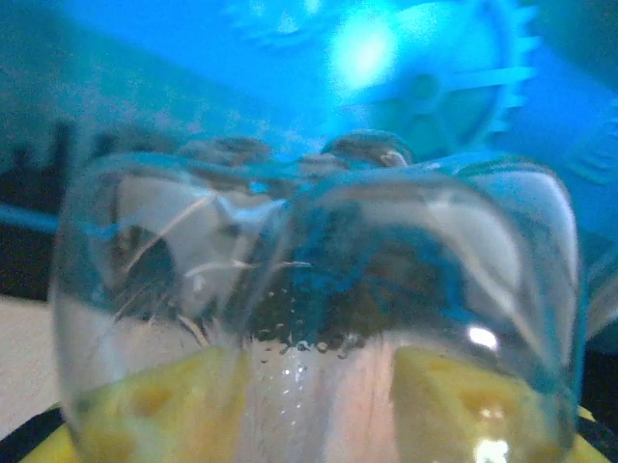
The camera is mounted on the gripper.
Check whether the surface at (589, 228) lies at a greater depth than the surface at (558, 59). True or false?
=> true
Tell which is farther away: the surface at (433, 35) or the surface at (545, 127). Reply in plain English.
=> That's the surface at (545, 127).
Tell me the distance from the viewpoint to the surface at (291, 108). Reply in plain English.
=> The camera is 45.7 centimetres from the surface at (291, 108).
Tell me how far into the scene the surface at (14, 172) sits, measured from the camera. Reply in plain English.
=> 44.4 centimetres or so.
Can you estimate how far the surface at (545, 127) is from the surface at (589, 228)? Reply in plain English.
=> Estimated: 25.0 centimetres.
